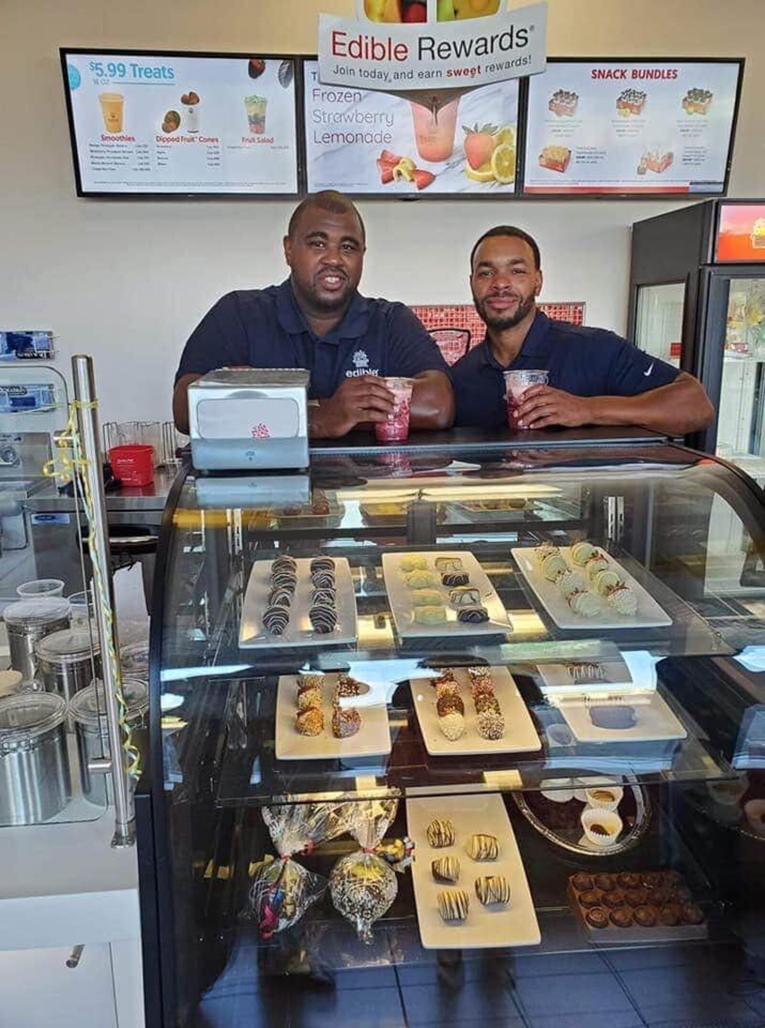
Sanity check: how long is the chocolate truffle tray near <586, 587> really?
about 0.29 m
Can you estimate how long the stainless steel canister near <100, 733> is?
about 0.21 m
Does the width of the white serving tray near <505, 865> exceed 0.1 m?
yep
